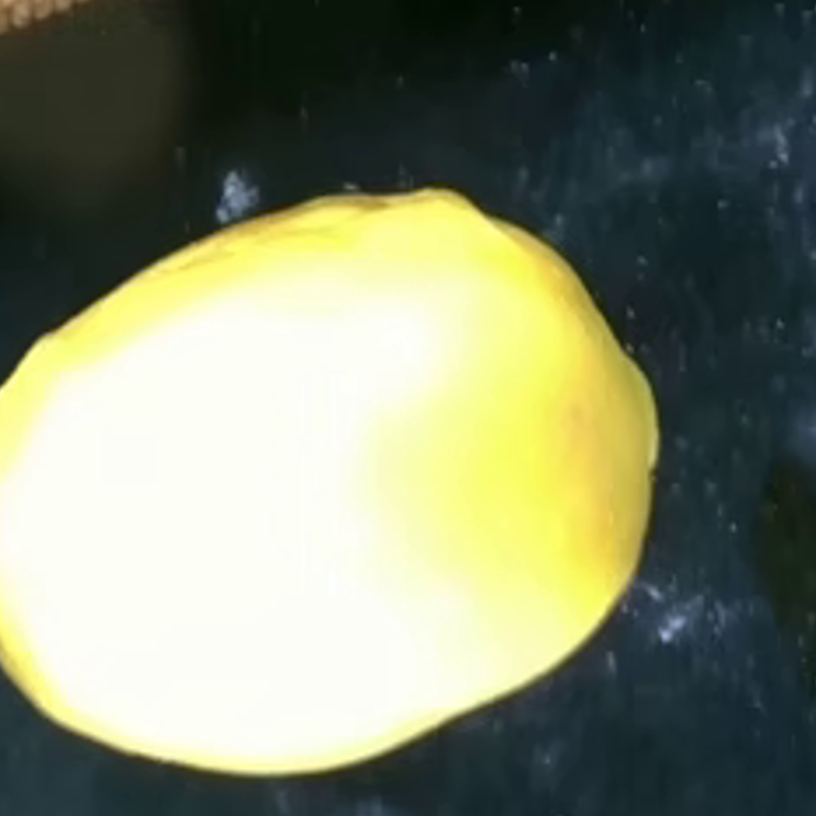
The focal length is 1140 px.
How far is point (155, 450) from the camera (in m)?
0.107
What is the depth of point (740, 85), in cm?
15.0
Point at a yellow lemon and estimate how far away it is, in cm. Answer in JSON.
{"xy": [306, 464], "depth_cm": 10.6}
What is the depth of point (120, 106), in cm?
14.7
